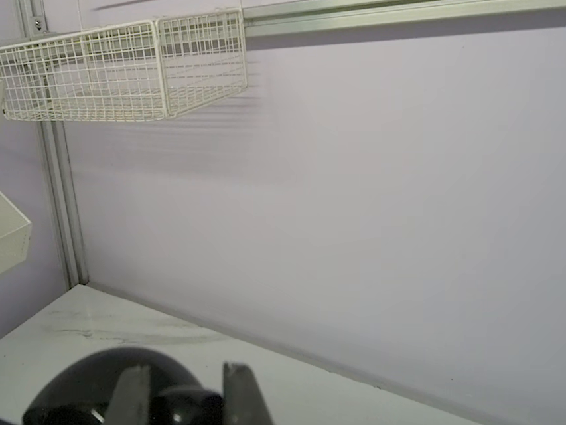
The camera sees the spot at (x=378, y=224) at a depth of 52.2 cm.
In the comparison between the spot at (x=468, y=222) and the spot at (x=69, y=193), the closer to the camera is the spot at (x=468, y=222).
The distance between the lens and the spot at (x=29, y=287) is 69.8 cm.
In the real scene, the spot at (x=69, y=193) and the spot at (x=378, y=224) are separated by 51.4 cm, point to point.
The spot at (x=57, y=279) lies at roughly 75.2 cm from the camera.
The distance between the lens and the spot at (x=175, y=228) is 65.4 cm.
